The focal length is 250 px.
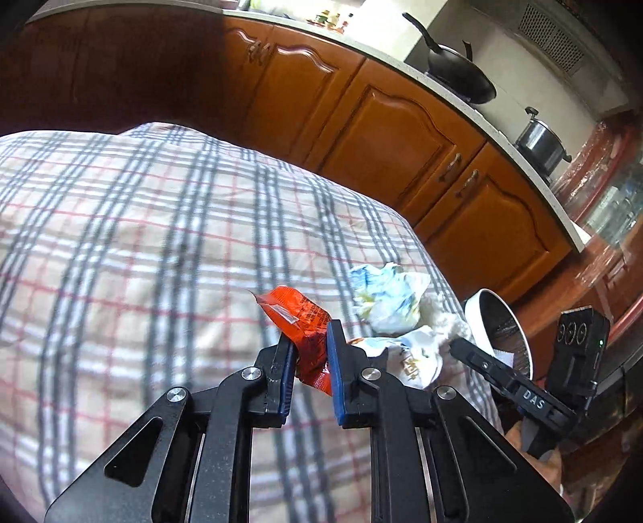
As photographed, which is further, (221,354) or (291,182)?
(291,182)

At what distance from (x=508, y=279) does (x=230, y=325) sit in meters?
0.864

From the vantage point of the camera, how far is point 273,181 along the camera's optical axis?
301 mm

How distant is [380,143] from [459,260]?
18.33 inches

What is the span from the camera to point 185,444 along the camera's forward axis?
0.048 metres

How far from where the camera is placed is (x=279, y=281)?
21.0 centimetres

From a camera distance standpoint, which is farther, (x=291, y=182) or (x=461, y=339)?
(x=291, y=182)

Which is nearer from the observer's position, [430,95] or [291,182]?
[291,182]

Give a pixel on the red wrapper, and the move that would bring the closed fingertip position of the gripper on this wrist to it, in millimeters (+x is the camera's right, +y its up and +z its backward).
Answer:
[299,318], offset (-4, 10, 17)

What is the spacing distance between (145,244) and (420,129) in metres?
0.763

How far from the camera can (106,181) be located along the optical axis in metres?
0.179

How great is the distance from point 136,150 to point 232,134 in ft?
3.114

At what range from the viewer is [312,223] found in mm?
280

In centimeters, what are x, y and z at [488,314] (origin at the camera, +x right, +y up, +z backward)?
(36.4, -10.3, -40.3)

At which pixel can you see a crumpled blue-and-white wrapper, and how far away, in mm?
[388,298], 204 mm

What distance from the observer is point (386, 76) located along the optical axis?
591mm

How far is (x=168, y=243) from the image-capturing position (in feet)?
0.582

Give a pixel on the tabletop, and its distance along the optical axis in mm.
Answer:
(141,241), 165 mm

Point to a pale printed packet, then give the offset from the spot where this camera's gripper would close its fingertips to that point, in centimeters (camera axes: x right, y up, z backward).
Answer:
[414, 358], offset (7.1, -2.9, -1.9)

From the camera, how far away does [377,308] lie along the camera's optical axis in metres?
0.210

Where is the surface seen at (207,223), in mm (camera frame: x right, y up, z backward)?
(-94, 37, -211)
